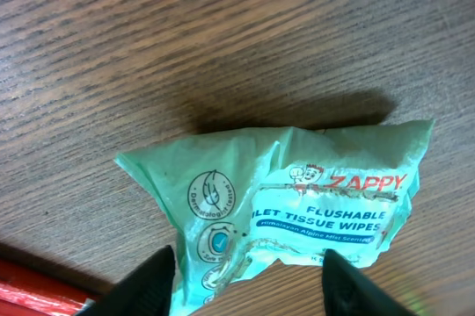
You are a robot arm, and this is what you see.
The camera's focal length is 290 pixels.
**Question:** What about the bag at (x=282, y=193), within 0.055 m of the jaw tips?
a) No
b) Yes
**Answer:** b

